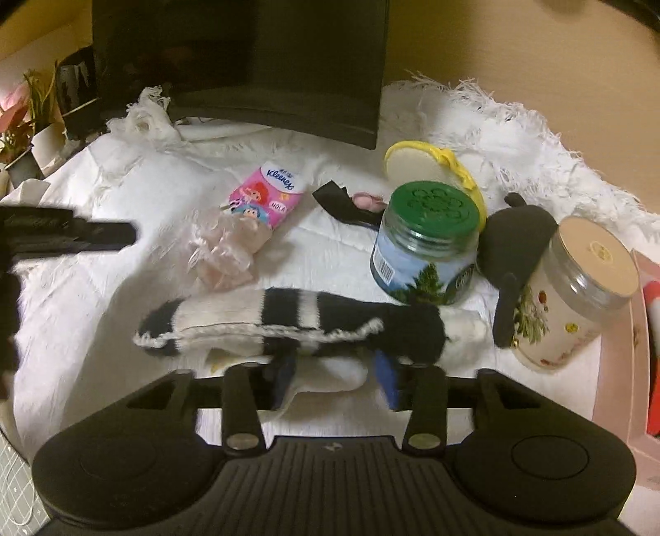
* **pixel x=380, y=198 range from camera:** 299 mm
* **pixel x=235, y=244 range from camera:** 241 mm
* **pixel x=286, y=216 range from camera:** 313 mm
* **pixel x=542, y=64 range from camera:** 205 mm
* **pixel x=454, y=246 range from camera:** 190 mm
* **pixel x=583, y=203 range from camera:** 234 mm
